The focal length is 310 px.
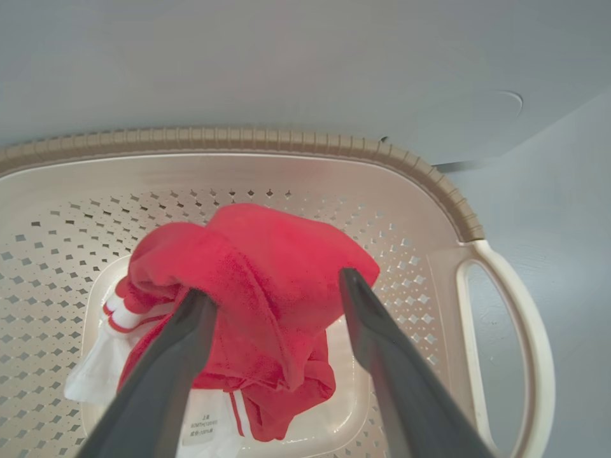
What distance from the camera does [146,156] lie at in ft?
0.554

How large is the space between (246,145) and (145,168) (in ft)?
0.204

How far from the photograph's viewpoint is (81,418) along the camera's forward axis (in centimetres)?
19.7

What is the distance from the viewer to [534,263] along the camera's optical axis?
1.214 feet

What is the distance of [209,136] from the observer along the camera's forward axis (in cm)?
16.4

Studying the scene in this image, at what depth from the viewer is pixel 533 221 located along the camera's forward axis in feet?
1.253

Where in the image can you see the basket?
[186, 136]

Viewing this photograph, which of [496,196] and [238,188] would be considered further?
[496,196]

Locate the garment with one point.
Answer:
(263, 254)

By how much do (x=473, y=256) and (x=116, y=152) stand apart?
190 millimetres

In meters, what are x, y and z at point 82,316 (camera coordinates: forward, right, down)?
(0.216, -0.169, 0.066)

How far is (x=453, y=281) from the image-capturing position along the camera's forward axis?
6.09 inches

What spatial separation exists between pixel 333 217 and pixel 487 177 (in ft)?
0.833

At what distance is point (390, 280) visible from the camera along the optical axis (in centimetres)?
19.4

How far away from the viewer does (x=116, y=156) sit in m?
0.167

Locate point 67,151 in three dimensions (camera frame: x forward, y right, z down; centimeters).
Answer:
(15.6, -12.8, -4.2)

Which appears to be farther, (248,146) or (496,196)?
(496,196)

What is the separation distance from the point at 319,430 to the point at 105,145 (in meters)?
0.237
